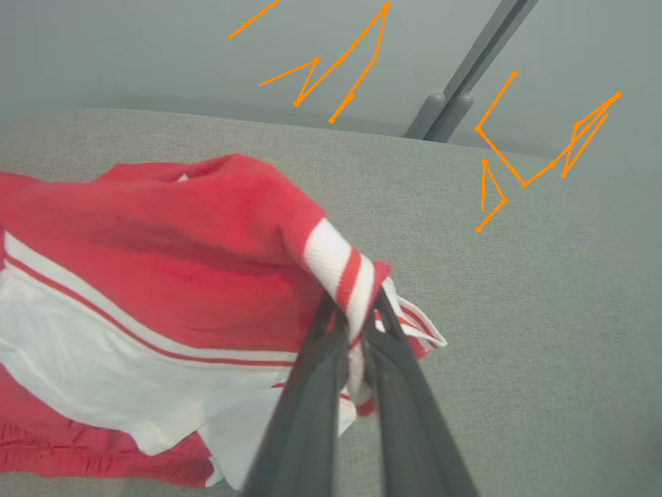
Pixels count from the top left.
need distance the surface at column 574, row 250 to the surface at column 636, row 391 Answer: 17.0 cm.
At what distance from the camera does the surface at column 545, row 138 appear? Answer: 80.3 cm.
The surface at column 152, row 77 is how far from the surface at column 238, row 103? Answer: 13.4 cm.
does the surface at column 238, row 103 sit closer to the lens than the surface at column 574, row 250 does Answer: No.
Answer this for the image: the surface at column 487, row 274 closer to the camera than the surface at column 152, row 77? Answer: Yes.
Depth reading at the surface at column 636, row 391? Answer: 32.4 cm.
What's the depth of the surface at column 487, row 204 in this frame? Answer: 38.4 cm.
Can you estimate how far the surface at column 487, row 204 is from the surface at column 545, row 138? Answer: 59.1 cm.
